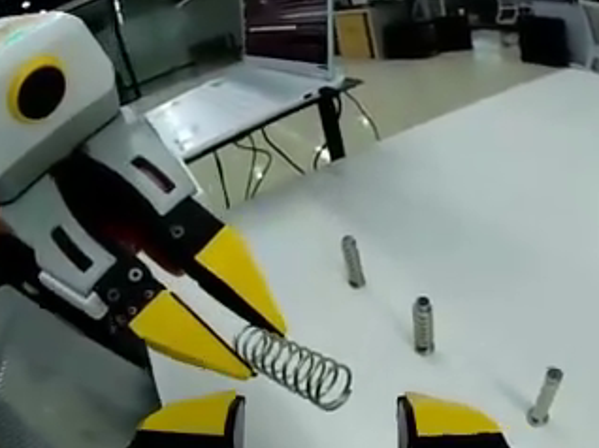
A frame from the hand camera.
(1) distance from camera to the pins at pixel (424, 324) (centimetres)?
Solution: 28.9 centimetres
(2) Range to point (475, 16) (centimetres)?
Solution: 454.1 centimetres
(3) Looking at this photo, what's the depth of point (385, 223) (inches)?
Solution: 19.0 inches
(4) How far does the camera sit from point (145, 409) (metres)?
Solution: 0.317 metres
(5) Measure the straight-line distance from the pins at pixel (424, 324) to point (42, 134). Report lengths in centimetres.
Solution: 27.7 centimetres
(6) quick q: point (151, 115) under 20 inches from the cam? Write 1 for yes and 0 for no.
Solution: 0
